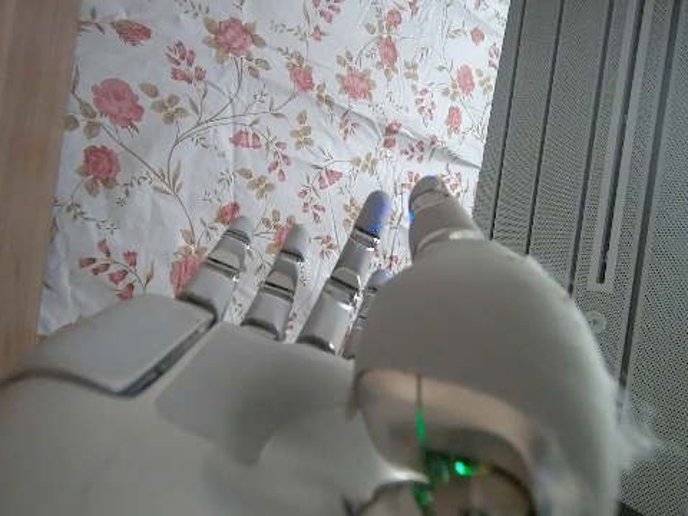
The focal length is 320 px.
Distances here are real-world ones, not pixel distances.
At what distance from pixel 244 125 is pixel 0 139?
0.33m

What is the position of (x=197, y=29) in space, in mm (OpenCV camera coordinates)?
(-239, -342, 525)

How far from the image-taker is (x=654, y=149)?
109.5 cm

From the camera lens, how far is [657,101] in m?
1.11

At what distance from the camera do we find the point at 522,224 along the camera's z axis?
56.47 inches

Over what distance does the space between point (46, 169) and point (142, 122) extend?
0.15 meters

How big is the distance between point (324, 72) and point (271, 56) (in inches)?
4.10

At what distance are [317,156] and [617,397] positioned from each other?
48.78 inches

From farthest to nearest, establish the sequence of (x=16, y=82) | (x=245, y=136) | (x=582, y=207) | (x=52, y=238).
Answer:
1. (x=582, y=207)
2. (x=245, y=136)
3. (x=52, y=238)
4. (x=16, y=82)

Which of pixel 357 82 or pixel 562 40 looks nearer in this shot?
pixel 357 82

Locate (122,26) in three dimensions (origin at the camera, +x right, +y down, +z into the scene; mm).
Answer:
(-331, -318, 481)

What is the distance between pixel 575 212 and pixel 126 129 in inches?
57.57

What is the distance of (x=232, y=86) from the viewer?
55.7 cm

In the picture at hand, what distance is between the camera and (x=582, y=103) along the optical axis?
1.29m

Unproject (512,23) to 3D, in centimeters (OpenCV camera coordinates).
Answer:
(79.8, -102.6, 155.9)

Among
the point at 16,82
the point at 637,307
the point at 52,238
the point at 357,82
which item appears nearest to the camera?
the point at 16,82

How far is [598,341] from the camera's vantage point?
1.15 metres

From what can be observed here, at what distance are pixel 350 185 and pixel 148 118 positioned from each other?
1.233 feet

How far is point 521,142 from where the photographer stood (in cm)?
147.2

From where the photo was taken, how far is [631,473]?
1.02 metres

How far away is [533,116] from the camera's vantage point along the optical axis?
56.64 inches

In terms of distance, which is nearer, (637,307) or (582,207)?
(637,307)

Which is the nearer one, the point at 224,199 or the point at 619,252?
the point at 224,199
